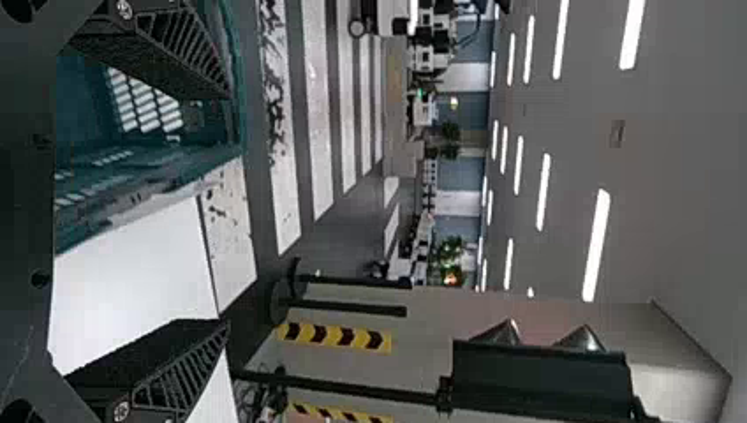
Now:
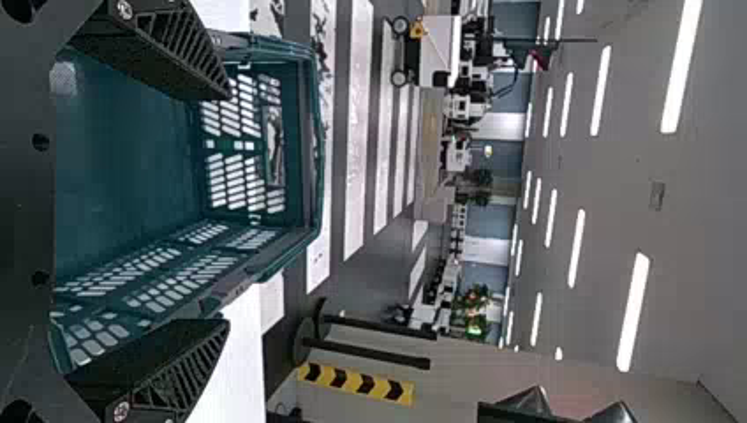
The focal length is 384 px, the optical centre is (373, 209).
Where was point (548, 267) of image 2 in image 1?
[518, 213]
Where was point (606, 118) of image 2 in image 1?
[568, 60]
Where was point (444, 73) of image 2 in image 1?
[404, 19]
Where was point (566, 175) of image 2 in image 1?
[532, 122]
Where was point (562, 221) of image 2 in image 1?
[529, 167]
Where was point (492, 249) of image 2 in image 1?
[464, 201]
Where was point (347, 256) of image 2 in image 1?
[318, 216]
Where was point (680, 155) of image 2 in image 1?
[638, 91]
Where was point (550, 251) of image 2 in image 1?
[519, 197]
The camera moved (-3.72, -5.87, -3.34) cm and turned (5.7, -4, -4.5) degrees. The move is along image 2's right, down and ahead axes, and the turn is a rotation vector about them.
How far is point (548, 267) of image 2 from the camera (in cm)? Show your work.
Match in image 1: (518, 213)
Lens distortion: small
With the camera's turn undone = (518, 213) rotated by (-5.7, 4, 4.5) degrees = (548, 265)
Shift in y = 265 - 267 = -2 px, too small to triangulate
Depth ≈ 792.3 cm
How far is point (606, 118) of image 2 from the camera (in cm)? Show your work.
Match in image 1: (568, 60)
Lens distortion: small
With the camera's turn undone = (568, 60) rotated by (-5.7, 4, 4.5) degrees = (606, 114)
Shift in y = 114 - 118 = -4 px, too small to triangulate
Depth ≈ 516.2 cm
